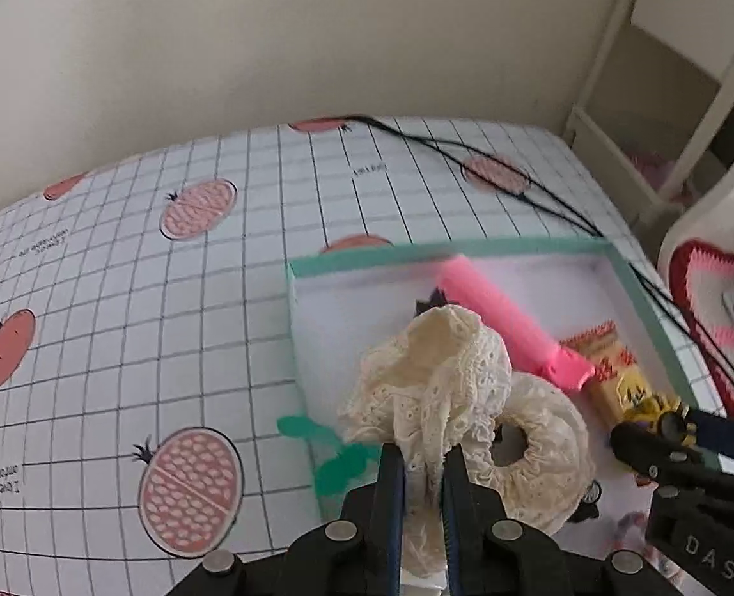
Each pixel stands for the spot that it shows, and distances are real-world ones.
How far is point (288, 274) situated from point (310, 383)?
5.9 centimetres

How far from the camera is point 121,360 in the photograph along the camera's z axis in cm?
21.0

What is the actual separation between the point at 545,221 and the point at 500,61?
255 millimetres

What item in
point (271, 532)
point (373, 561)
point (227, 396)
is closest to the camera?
point (373, 561)

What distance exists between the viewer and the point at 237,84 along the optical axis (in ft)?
1.258

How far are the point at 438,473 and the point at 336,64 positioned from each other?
432mm

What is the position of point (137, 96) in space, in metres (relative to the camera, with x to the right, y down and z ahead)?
(-0.268, -0.240, 0.354)

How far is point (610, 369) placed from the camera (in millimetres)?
188

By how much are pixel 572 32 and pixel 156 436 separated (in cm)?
57.2

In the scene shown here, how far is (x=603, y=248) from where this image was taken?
250 mm

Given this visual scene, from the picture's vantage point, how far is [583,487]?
0.117 m

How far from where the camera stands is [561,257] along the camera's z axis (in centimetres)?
25.4

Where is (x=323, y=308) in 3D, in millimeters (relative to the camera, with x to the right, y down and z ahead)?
(-26, 6, 229)

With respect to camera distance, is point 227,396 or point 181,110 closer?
point 227,396

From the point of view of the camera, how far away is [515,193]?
0.310m

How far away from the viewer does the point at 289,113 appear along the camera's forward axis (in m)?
0.429

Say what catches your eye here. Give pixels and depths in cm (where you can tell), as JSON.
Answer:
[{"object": "cream lace scrunchie", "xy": [451, 376]}, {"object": "checked tablecloth", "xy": [98, 332], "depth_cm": 22.1}]
